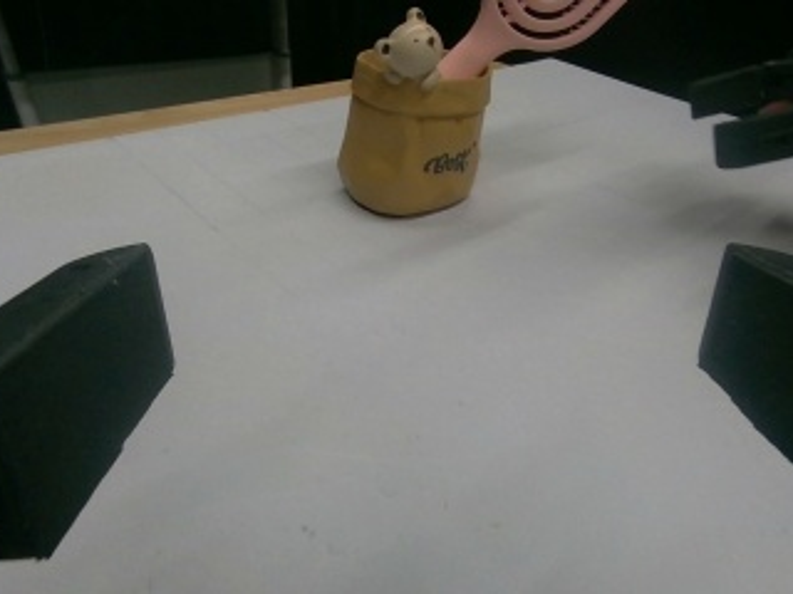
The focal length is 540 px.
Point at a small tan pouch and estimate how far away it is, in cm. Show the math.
Pixel: (407, 164)
Opposite edges: (348, 127), (478, 149)
Size in pixels = sqrt((478 - 348)^2 + (149 - 127)^2) = 132 px
Physical size: about 7.5 cm
Depth = focal length * physical size / size in pixels = 540 * 7.5 / 132 = 30.7 cm
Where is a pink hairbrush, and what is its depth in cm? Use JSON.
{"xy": [538, 25], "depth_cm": 28.1}
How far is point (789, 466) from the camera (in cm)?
19.2
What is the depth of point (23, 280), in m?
0.235
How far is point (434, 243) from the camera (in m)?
0.293
